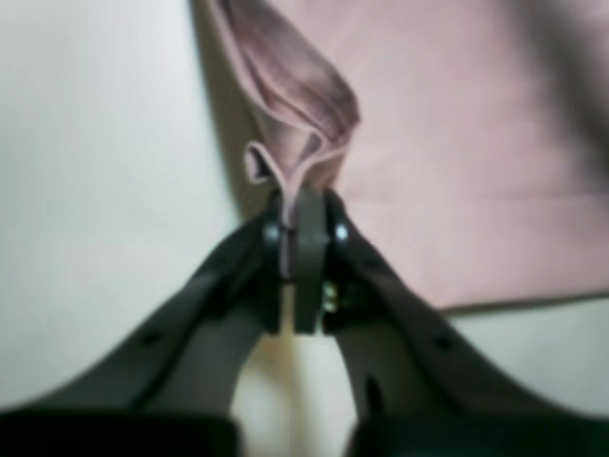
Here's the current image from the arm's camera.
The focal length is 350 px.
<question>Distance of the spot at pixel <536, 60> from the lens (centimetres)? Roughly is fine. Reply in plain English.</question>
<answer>That's 17 centimeters.</answer>
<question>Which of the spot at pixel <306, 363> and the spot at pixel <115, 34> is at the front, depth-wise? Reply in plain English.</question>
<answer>It's the spot at pixel <115, 34>.</answer>
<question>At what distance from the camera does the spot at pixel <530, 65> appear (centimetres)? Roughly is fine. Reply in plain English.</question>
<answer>The depth is 17 centimeters.</answer>
